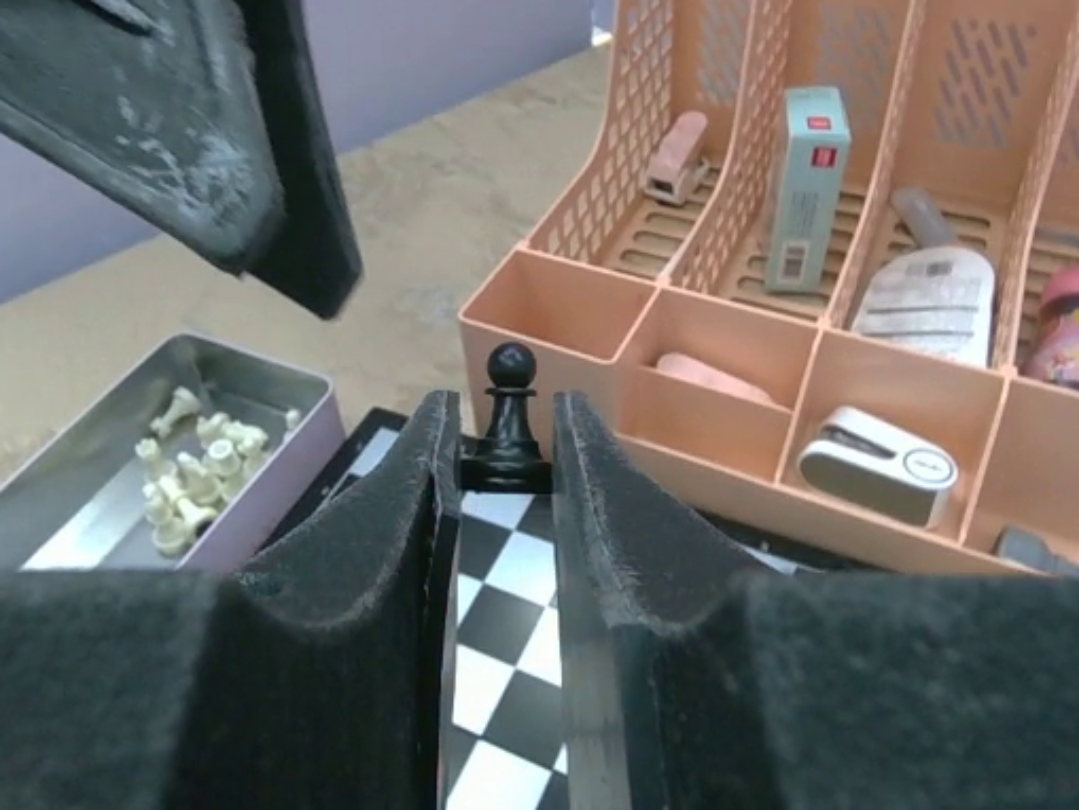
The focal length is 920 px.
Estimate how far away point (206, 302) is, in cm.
62.0
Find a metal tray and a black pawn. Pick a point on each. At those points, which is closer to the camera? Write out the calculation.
Metal tray: at (60, 522), depth ≈ 47.3 cm
Black pawn: at (503, 461), depth ≈ 13.9 cm
Depths: 13.9 < 47.3
Closer to the camera: black pawn
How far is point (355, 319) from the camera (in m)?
0.594
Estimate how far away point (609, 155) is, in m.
0.578
